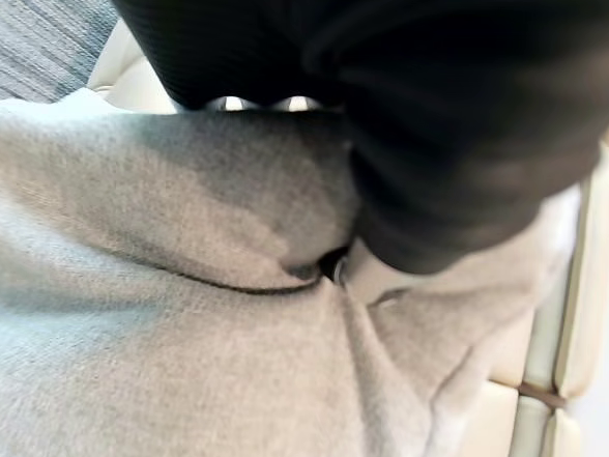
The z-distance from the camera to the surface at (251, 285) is 9.7 centimetres.
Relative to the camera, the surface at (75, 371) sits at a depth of 8.4 centimetres.
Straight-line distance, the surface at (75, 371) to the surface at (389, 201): 8.9 centimetres.
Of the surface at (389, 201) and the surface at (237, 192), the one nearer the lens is the surface at (389, 201).
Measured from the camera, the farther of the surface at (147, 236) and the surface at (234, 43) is the surface at (147, 236).
